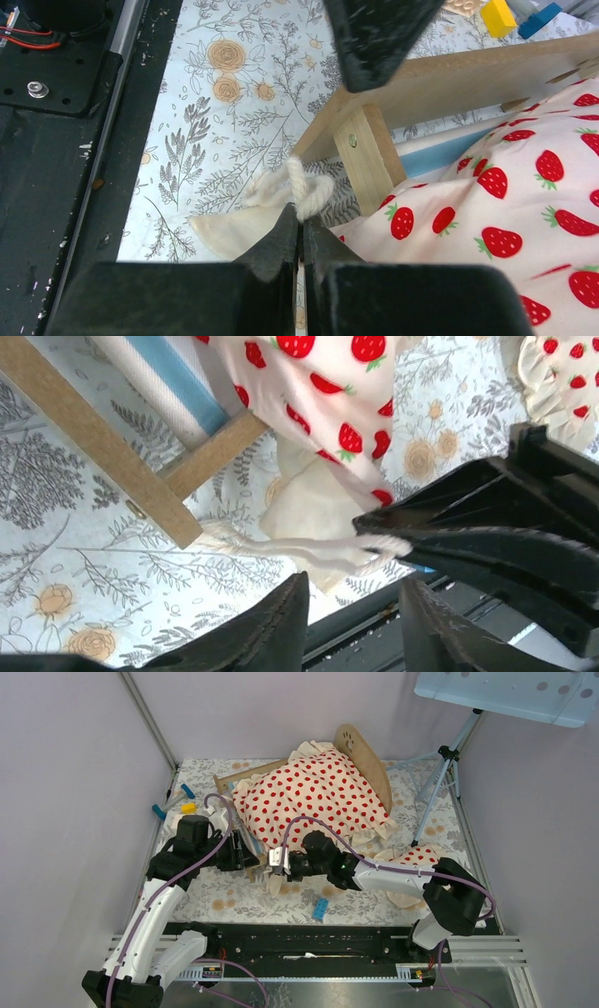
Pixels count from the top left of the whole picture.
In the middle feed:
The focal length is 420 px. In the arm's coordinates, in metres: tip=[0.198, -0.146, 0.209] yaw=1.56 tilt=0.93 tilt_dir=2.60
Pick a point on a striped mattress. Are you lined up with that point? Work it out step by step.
Striped mattress: at (157, 370)
Spot straight below the gripper: (217, 538)
Gap right in the picture ≈ -0.049 m
Gap up in the picture ≈ 0.090 m
Picture right, in the arm's axes = (cos(yaw), sin(yaw)) = (cos(1.56), sin(1.56)) = (0.011, 1.000)
Picture up, in the arm's axes = (-sin(yaw), cos(yaw)) = (-1.000, 0.011)
Move = gap right · picture right + gap up · picture up = -0.049 · (0.011, 1.000) + 0.090 · (-1.000, 0.011) = (-0.091, -0.048) m
New position = tip + move = (0.198, -0.146) + (-0.091, -0.048) = (0.107, -0.194) m
Distance to move = √((-0.091)² + (-0.048)²) = 0.103 m
Lined up (within 0.02 m)? 0.103 ≥ 0.02, so no
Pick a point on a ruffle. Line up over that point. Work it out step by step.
Ruffle: at (335, 552)
Spot straight below the gripper: (217, 538)
Gap right in the picture ≈ 0.027 m
Gap up in the picture ≈ 0.003 m
Picture right, in the arm's axes = (cos(yaw), sin(yaw)) = (cos(1.56), sin(1.56)) = (0.011, 1.000)
Picture up, in the arm's axes = (-sin(yaw), cos(yaw)) = (-1.000, 0.011)
Move = gap right · picture right + gap up · picture up = 0.027 · (0.011, 1.000) + 0.003 · (-1.000, 0.011) = (-0.003, 0.027) m
New position = tip + move = (0.198, -0.146) + (-0.003, 0.027) = (0.195, -0.119) m
Distance to move = √((-0.003)² + 0.027²) = 0.027 m
Lined up before the move (within 0.02 m)? 0.027 ≥ 0.02, so no
